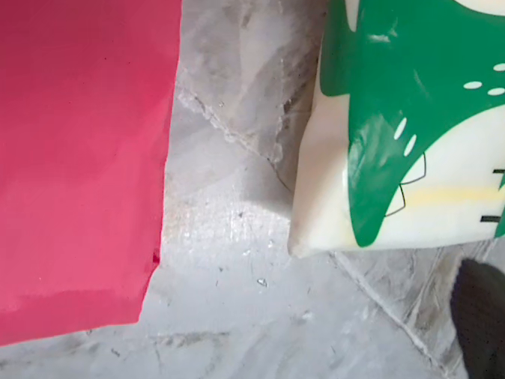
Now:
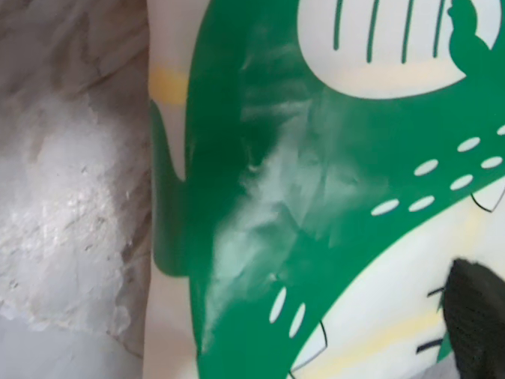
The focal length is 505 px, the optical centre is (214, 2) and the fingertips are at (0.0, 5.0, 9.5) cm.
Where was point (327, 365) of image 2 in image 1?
[424, 192]
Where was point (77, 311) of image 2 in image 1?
[253, 136]
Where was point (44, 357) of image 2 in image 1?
[230, 162]
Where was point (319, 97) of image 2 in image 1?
out of view
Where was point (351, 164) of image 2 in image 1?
[454, 48]
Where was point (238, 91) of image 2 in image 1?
out of view
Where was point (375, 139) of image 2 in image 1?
[470, 36]
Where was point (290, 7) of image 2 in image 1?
out of view
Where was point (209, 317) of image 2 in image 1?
[357, 125]
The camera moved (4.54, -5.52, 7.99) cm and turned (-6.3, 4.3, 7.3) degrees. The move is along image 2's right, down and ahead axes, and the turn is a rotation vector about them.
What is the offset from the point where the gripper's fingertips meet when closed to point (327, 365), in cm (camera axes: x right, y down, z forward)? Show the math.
Match in image 1: (424, 192)
Lens distortion: small
Corrected for the turn = (424, 192) rotated by (6.3, -4.3, -7.3) degrees = (393, 103)
Parallax in y = 103 - 365 = -262 px
Pixels from centre = 103 - 2 = 101 px
Depth = (focal length * move down - pixels from centre * move ahead) / parallax = (505 * (-5.52) - 101 * 7.99) / (-262) = (-2787.6 - 806.99) / (-262) = -3594.59 / (-262) = 13.7 cm
Right of the camera: about 3.1 cm
Down from the camera: about 9.2 cm
From the fingertips = (right, down, depth) - fingertips = (3.1, 9.2, 13.7) - (0.0, 5.0, 9.5) = (3.1, 4.2, 4.2) cm
Between the fingers? no
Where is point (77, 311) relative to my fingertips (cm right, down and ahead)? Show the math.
Match in image 1: (253, 136)
Lens distortion: small
Corrected for the turn = (253, 136) rotated by (6.3, -4.3, -7.3) degrees = (227, 74)
Parallax in y = 74 - 311 = -237 px
Pixels from centre = 74 - 2 = 72 px
Depth = (focal length * move down - pixels from centre * move ahead) / parallax = (505 * (-5.52) - 72 * 7.99) / (-237) = (-2787.6 - 575.28) / (-237) = -3362.88 / (-237) = 14.2 cm
Right of the camera: about -3.8 cm
Down from the camera: about 8.1 cm
From the fingertips = (right, down, depth) - fingertips = (-3.8, 8.1, 14.2) - (0.0, 5.0, 9.5) = (-3.8, 3.1, 4.7) cm
Between the fingers? no
